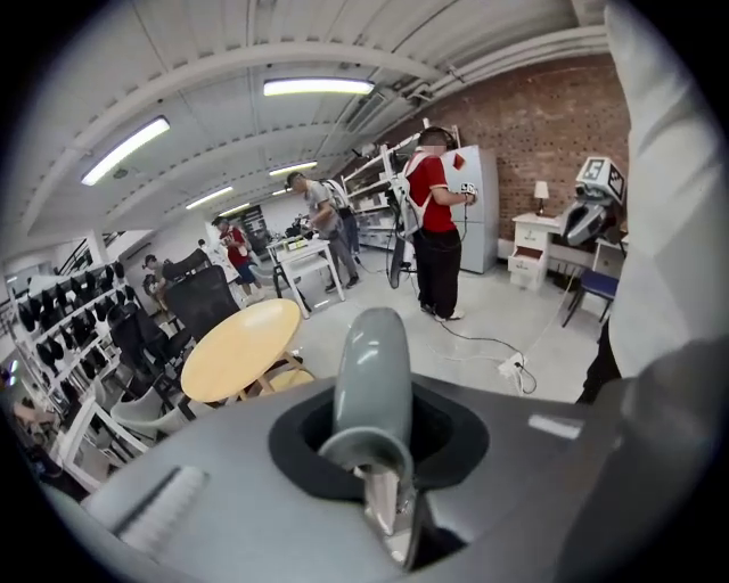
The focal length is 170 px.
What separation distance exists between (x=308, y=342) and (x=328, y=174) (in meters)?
5.930

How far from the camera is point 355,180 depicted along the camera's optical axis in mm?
3686

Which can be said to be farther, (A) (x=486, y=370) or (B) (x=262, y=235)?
(B) (x=262, y=235)

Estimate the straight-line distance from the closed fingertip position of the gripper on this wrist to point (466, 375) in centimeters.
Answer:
114.8

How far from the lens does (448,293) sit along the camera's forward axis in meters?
1.256

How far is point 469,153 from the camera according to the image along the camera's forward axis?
1.335 m

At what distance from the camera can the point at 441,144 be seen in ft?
2.801

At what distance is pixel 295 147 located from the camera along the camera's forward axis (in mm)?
2920

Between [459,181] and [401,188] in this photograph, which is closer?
[401,188]

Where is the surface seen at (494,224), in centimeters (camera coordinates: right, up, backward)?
(157.0, 78.6, -176.7)

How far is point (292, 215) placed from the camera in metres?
5.317

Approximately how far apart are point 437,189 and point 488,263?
4.929 ft

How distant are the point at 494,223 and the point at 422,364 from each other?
75.22 inches

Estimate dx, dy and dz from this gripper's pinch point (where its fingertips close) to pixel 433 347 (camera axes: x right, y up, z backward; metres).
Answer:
(0.486, -0.399, -1.101)

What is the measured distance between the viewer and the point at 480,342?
111.9 centimetres

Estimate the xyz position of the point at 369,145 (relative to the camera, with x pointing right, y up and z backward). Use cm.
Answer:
(2.8, 256.0, -253.5)

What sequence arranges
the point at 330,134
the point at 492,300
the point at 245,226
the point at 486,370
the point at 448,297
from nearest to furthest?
1. the point at 486,370
2. the point at 448,297
3. the point at 492,300
4. the point at 330,134
5. the point at 245,226

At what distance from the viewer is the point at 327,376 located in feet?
3.883

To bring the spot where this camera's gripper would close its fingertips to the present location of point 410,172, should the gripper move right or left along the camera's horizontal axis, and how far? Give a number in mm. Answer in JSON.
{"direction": "right", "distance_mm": 270}

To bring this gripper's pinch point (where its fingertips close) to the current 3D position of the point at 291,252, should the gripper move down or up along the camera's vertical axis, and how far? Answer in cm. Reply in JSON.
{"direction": "up", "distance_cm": 45.5}

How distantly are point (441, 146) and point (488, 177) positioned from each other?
1.072 meters

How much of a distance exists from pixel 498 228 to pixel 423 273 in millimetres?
1434

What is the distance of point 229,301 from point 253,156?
338.6cm

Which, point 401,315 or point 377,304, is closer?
point 401,315

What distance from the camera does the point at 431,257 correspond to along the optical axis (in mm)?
1179

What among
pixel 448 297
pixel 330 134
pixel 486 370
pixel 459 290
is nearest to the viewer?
pixel 486 370

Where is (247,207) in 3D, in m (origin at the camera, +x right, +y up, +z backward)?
(-4.175, 2.800, -4.912)
